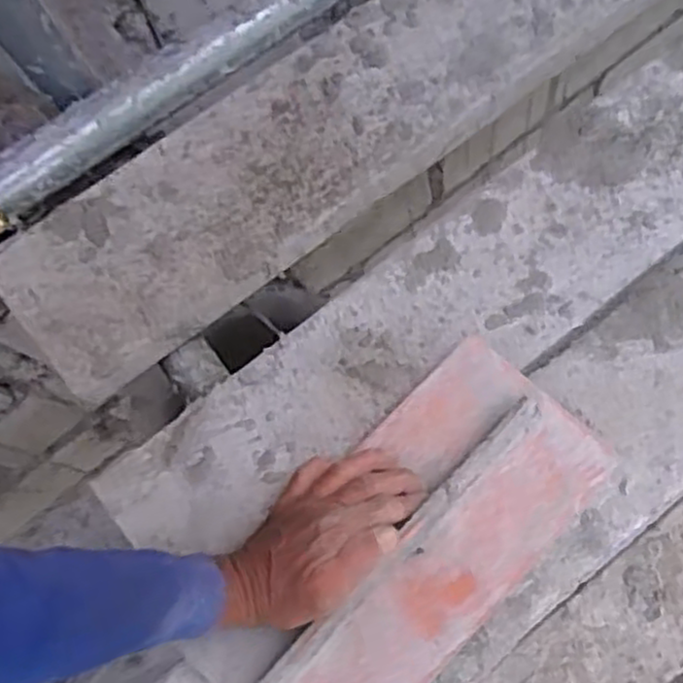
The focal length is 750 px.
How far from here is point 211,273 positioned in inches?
25.76

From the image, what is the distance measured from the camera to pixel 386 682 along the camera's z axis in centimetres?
51.8

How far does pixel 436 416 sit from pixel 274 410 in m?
0.134

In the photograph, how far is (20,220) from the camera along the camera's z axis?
0.682 m

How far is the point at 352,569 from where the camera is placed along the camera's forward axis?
0.483 metres

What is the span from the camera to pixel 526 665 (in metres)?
0.526

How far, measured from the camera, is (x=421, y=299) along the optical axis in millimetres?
635

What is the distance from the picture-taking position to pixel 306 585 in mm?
479

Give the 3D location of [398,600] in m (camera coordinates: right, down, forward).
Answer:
(0.044, 0.193, 0.537)

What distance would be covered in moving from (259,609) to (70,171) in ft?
1.361

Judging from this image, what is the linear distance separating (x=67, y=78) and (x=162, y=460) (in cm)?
32.2

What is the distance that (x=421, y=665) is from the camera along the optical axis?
518 mm

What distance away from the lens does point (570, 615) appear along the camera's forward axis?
530 millimetres

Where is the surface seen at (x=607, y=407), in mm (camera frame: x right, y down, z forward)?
(213, 54, 570)

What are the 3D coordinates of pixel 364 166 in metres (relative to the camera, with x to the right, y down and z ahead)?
(0.025, -0.146, 0.666)
